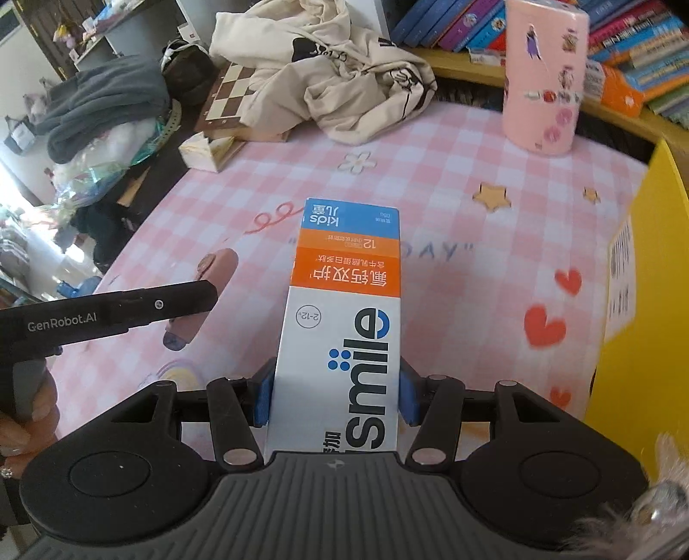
Question: Check if the spot at pixel (412, 380) is closer to camera than the spot at pixel (597, 287). Format: JSON
Answer: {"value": true}

Question: Find the depth of the spot at pixel (546, 204). [millimetres] Format: JSON
Answer: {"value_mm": 236}

Question: closer to camera: the spot at pixel (453, 34) or the spot at pixel (331, 445)? Format: JSON
Answer: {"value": "spot at pixel (331, 445)"}

